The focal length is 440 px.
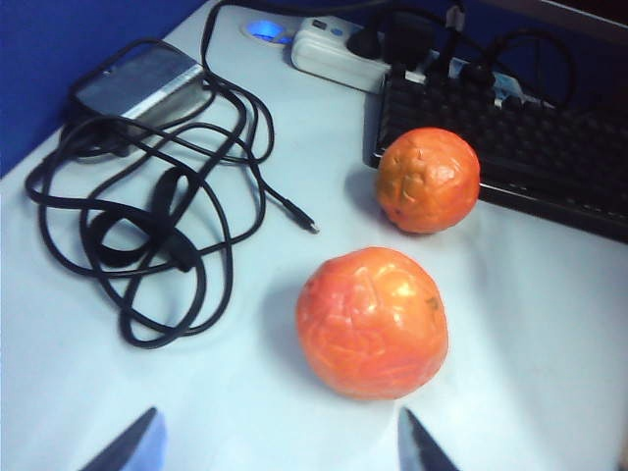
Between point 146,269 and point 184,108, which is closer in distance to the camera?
point 146,269

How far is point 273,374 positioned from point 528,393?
0.156 meters

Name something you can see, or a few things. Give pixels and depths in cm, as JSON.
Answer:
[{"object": "black keyboard", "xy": [511, 148], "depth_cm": 40.3}, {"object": "white power strip", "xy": [335, 45], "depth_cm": 46.9}, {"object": "power adapter", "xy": [141, 82], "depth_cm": 33.3}]

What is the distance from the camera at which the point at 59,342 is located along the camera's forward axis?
22.0 centimetres

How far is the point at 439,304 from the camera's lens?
21.4 centimetres

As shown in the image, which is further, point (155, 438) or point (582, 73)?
point (582, 73)

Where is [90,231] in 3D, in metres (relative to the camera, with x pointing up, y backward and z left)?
(0.003, -0.253, 0.131)

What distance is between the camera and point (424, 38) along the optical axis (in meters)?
0.447

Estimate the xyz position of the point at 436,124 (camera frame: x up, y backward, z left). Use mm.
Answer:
(101, -402, -102)

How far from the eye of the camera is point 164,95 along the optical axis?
1.097 feet

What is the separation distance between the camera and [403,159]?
0.310 metres

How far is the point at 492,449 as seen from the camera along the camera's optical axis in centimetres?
24.0

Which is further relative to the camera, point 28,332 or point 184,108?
point 184,108

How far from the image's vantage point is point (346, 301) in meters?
0.201

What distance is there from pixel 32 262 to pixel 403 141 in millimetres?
242

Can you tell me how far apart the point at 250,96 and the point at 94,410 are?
0.290 meters

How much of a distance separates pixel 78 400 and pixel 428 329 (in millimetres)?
163

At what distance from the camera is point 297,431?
0.221 m
